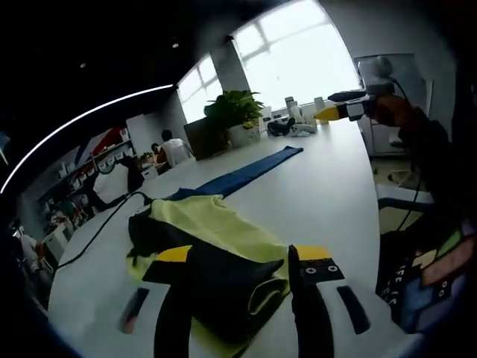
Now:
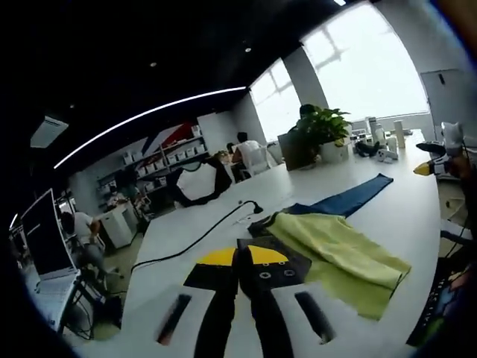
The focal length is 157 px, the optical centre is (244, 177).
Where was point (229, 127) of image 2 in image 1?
[156, 128]
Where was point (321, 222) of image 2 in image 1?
[193, 205]
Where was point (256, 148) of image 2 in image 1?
[180, 145]
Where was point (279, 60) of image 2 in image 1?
[207, 55]
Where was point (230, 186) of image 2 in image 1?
[142, 184]
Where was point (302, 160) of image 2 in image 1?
[211, 148]
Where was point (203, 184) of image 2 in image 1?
[116, 185]
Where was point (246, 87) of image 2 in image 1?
[173, 85]
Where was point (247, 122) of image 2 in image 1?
[174, 121]
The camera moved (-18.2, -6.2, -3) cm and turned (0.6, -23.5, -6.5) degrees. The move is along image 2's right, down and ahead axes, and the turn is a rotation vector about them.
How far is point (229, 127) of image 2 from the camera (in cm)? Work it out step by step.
In image 1: (156, 128)
Lens distortion: too large to triangulate
Estimated depth ≈ 535.7 cm
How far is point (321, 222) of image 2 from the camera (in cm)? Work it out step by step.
In image 1: (193, 205)
Lens distortion: too large to triangulate
Estimated depth ≈ 36.8 cm
